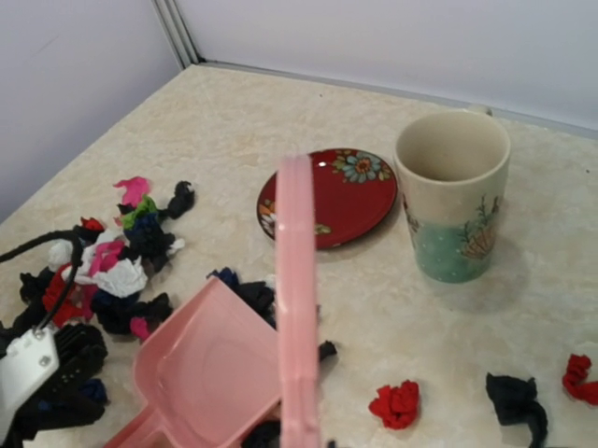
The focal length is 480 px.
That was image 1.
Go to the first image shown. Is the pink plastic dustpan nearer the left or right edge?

left

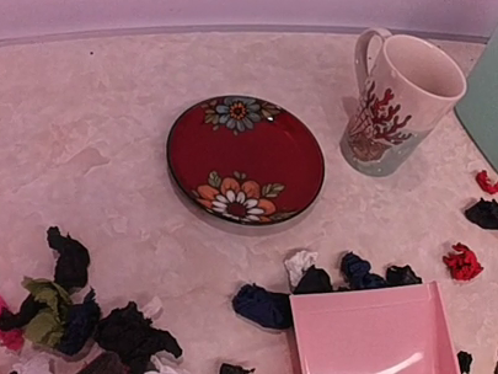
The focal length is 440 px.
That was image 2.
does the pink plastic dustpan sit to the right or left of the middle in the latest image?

right

